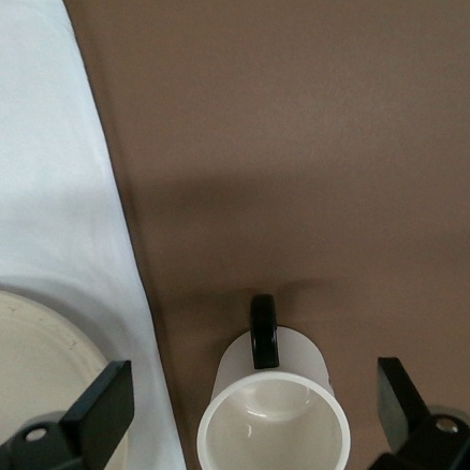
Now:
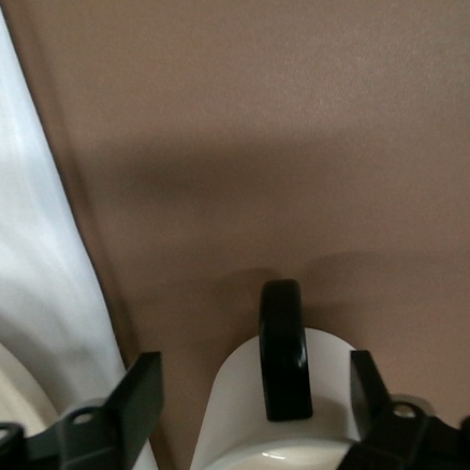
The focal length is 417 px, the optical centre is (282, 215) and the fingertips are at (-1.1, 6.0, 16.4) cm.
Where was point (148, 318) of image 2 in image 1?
[176, 319]
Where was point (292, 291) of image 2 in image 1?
[269, 300]
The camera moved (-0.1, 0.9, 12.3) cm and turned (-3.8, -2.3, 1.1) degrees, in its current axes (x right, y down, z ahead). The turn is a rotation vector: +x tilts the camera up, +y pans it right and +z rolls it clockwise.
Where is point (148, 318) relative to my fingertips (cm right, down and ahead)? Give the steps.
Same point in image 1: (176, 319)
Lens distortion: small
Without the rotation = (176, 319) rotated by (3.8, 2.3, -1.1) degrees = (197, 291)
Shift in x = 197 - 148 = 49 px
Pixels from centre = 197 - 282 = -85 px
Depth = (focal length × move right - pixels from centre × move ahead) / shift = (417 × (-0.1) - (-85) × 12.3) / 49 = (-41.7 - (-1045.5)) / 49 = 1003.8 / 49 = 20.5 cm
Right of the camera = (x - centre x) × depth / focal length = (148 - 282) × 20.5 / 417 = -6.6 cm
Down from the camera = (y - centre y) × depth / focal length = (318 - 215) × 20.5 / 417 = 5.1 cm
From the fingertips = (right, down, depth) - fingertips = (-6.6, 5.1, 20.5) - (-1.1, 6.0, 16.4) = (-5.5, -0.9, 4.1) cm
Would the fingertips close on that exact spot? no
